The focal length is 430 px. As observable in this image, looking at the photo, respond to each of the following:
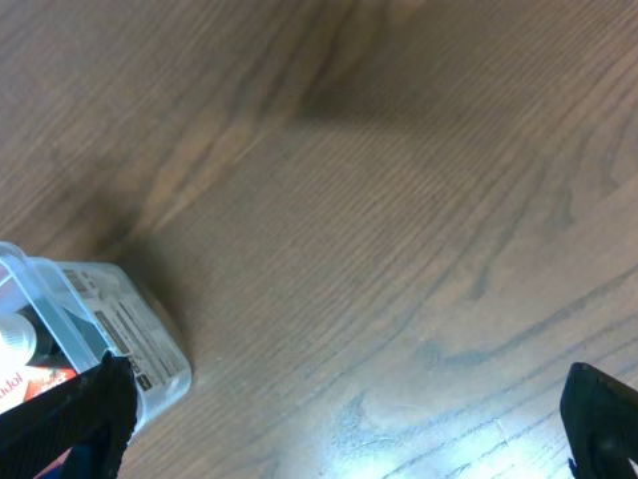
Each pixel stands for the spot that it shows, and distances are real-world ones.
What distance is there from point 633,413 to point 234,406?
274 millimetres

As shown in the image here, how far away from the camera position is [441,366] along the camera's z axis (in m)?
0.279

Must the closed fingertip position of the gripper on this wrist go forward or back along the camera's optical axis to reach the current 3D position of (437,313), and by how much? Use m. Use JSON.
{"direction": "forward", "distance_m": 0.185}

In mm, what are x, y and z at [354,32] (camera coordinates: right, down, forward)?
(25, -143, 295)

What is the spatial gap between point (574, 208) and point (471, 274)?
0.258 feet

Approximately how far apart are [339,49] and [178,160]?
0.452ft

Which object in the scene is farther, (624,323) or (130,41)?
(130,41)

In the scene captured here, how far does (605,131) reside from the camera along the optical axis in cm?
26.3

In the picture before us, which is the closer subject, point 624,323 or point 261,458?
point 624,323

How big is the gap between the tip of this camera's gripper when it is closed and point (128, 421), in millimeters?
48

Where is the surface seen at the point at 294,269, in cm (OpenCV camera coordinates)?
(-1.6, 2.0, 29.9)

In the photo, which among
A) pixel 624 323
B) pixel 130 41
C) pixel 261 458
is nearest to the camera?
pixel 624 323

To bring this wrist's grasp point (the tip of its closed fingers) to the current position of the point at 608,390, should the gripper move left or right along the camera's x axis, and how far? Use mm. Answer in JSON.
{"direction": "right", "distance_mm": 48}

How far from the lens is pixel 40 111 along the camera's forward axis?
337 millimetres

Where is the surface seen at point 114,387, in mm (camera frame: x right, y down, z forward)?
(-41, 30, 90)

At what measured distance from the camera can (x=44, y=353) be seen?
235 mm

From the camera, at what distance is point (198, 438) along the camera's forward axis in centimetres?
30.8

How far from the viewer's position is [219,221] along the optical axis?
309mm

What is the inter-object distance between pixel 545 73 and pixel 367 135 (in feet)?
0.403

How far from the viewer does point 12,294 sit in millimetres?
248

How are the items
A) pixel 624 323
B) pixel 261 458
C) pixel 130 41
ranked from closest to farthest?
pixel 624 323 < pixel 261 458 < pixel 130 41

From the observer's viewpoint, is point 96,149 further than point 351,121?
Yes

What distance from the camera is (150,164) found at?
320 millimetres

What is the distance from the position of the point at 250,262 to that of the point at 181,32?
175 mm

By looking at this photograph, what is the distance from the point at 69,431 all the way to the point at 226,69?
11.08 inches

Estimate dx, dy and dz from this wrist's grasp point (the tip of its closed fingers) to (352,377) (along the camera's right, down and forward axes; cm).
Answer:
(1.7, 5.8, 19.5)

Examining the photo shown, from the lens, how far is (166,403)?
0.280m
